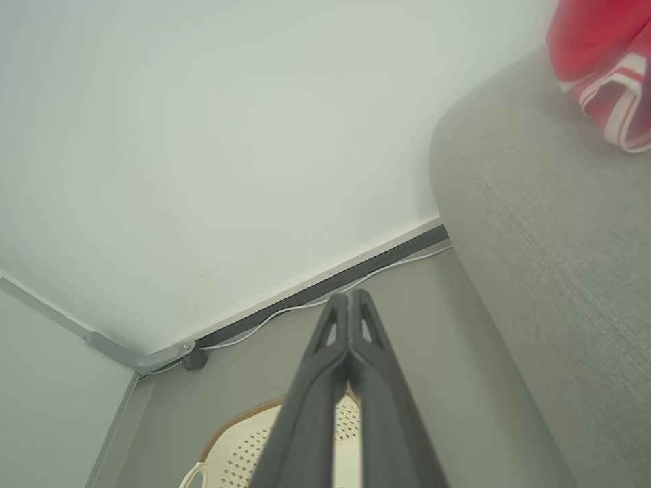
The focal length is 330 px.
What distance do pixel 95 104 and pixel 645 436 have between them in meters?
0.807

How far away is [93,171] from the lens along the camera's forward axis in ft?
2.240

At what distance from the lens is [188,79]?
592 mm

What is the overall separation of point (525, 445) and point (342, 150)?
0.583 metres

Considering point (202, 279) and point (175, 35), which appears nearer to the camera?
point (175, 35)

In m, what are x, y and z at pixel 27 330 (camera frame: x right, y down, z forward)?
(-0.712, 0.206, 0.793)

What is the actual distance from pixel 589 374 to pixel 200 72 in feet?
2.159

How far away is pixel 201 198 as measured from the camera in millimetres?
729

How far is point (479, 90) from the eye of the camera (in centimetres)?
44.6

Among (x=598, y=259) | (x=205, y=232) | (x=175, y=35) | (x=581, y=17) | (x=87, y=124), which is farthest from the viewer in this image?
(x=205, y=232)

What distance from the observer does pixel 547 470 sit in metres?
0.383

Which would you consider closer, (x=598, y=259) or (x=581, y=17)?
(x=598, y=259)

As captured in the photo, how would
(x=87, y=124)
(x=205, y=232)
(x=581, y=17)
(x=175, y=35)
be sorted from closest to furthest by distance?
(x=581, y=17) → (x=175, y=35) → (x=87, y=124) → (x=205, y=232)

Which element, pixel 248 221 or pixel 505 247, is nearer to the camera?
pixel 505 247

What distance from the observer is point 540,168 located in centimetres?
26.9

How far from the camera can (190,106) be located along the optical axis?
0.618 m

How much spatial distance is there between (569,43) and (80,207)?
854mm

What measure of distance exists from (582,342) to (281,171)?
604 mm

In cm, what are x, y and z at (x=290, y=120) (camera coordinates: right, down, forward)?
(-6.6, -22.8, 64.0)

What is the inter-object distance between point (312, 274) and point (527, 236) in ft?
2.157

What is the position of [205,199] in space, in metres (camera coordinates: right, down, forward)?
(-0.256, -0.094, 0.729)

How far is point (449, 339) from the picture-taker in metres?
0.601

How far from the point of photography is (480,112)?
397 mm
